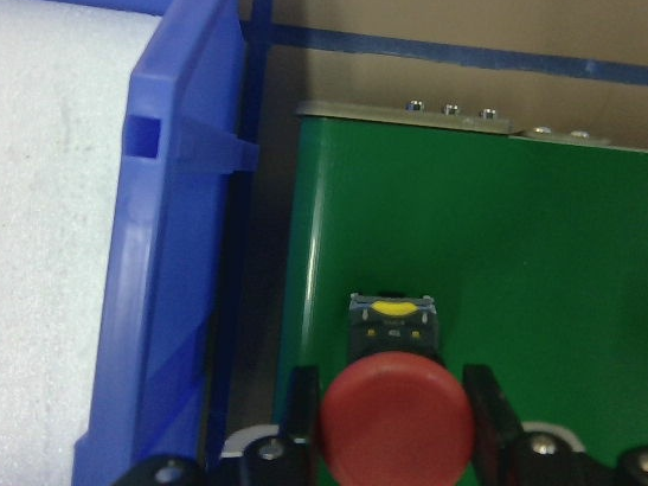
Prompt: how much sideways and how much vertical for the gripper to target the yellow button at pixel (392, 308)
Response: right by 3 mm, up by 20 mm

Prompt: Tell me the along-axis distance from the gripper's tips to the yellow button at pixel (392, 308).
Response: 25 mm

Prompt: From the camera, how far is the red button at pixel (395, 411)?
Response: 142 mm

